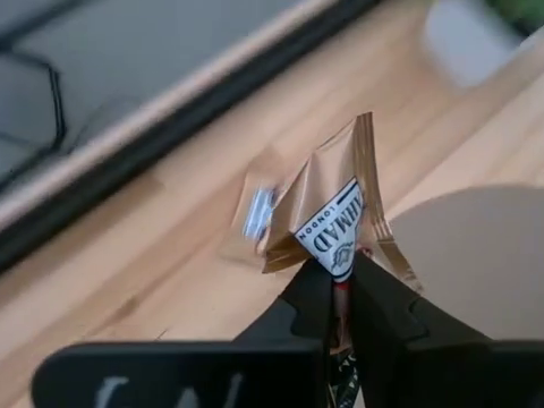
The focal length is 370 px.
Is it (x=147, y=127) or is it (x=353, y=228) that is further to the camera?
(x=147, y=127)

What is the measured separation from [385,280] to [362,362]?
2.0 cm

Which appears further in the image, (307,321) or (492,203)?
(492,203)

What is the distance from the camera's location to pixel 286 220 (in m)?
0.097

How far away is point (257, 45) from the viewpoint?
27.2 centimetres

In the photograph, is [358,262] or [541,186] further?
[541,186]

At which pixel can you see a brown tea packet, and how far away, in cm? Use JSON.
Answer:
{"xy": [331, 202], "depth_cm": 9.5}

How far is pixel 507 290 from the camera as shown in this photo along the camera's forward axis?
0.238 m

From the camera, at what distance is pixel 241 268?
24.2 centimetres

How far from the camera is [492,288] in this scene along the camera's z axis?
23.8cm

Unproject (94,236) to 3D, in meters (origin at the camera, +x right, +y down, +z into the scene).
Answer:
(-0.114, 0.021, 0.248)

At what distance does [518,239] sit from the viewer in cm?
24.7

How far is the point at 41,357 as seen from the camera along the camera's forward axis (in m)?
0.229

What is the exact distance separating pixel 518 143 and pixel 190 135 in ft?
0.812

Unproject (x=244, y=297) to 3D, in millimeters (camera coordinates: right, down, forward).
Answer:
(-17, 60, 238)

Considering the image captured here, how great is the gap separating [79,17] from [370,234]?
3.933ft

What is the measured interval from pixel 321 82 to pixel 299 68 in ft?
0.065

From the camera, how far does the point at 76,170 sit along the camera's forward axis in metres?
0.245
